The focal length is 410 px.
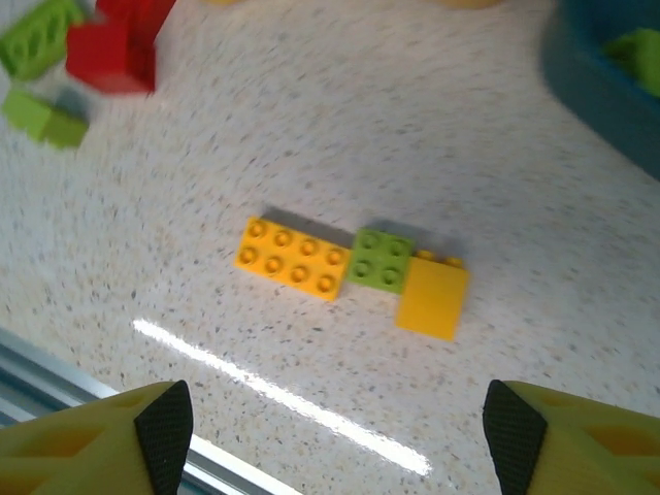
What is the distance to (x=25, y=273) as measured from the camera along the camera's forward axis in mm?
275

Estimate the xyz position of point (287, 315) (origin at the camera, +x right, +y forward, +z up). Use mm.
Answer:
(-28, 252, -39)

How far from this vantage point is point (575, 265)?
230 millimetres

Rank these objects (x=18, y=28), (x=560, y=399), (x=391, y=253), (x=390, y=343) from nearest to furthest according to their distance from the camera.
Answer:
(x=560, y=399)
(x=391, y=253)
(x=390, y=343)
(x=18, y=28)

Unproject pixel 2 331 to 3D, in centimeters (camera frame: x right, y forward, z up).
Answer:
(-22.9, 27.8, -5.6)

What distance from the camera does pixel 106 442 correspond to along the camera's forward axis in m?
0.063

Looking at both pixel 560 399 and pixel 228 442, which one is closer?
pixel 560 399

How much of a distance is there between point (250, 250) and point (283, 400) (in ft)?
0.319

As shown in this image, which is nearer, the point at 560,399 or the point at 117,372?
the point at 560,399

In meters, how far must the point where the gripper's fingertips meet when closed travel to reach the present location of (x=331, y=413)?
0.167

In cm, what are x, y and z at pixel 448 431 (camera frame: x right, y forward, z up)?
(6.9, 23.8, -10.7)

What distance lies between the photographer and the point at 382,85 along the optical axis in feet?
0.805

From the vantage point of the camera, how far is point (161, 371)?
262mm

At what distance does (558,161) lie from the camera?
0.232 metres

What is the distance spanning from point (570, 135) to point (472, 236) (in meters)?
0.080

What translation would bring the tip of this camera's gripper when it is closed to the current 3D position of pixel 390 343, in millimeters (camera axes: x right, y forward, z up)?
(34, 150, -21)

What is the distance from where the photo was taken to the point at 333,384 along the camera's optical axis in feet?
0.812

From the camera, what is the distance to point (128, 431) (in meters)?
0.067

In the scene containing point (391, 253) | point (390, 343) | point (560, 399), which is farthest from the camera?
point (390, 343)

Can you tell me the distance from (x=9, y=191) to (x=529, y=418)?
33.8cm

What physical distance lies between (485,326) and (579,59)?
14.4 centimetres

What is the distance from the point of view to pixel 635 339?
0.226 m

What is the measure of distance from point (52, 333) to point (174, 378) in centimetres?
9.3

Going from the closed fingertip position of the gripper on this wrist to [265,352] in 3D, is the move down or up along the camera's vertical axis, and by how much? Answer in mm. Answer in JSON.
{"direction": "down", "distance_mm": 28}

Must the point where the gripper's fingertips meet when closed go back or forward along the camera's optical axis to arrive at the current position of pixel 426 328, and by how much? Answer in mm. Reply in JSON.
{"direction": "forward", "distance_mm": 117}

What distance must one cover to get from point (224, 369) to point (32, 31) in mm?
255
